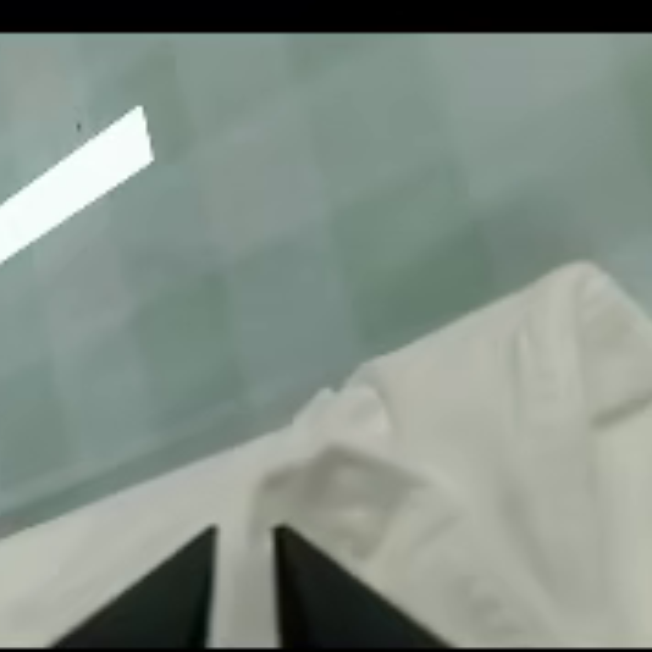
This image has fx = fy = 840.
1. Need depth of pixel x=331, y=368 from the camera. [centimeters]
~25.5 centimeters.
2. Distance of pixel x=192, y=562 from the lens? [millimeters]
~164 millimeters.
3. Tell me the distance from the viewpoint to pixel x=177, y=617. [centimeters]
~13.7 centimeters.
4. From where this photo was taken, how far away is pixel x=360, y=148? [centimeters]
~26.3 centimeters.
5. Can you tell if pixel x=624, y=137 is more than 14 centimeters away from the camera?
Yes.
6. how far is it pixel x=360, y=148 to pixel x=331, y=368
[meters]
~0.068 meters.
